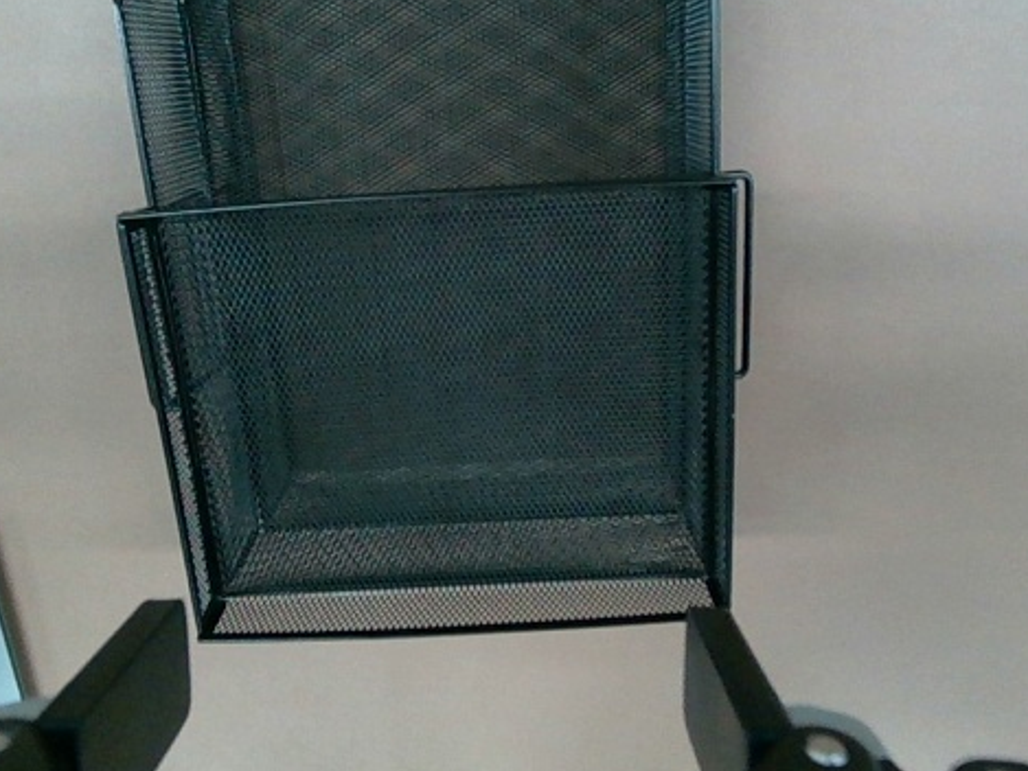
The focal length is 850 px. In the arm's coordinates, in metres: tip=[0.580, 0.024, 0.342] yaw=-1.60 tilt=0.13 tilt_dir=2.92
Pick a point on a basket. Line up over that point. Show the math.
Basket: pixel (443, 408)
Where the gripper would land: (490, 279)
Offset right in the image ≈ -0.029 m
Offset up in the image ≈ -0.079 m
Image right, in the arm's axes = (cos(yaw), sin(yaw)) = (cos(-1.60), sin(-1.60)) = (-0.029, -1.000)
Image up, in the arm's axes = (-sin(yaw), cos(yaw)) = (1.000, -0.029)
Move = offset right * image right + offset up * image up = -0.029 * (-0.029, -1.000) + (-0.079) * (1.000, -0.029) = (-0.078, 0.031) m
Target = tip + move = (0.580, 0.024) + (-0.078, 0.031) = (0.502, 0.055) m
Distance to move = sqrt((-0.078)^2 + 0.031^2) = 0.084 m
Lined up to begin with (within 0.02 m)? 0.084 >= 0.02, so no
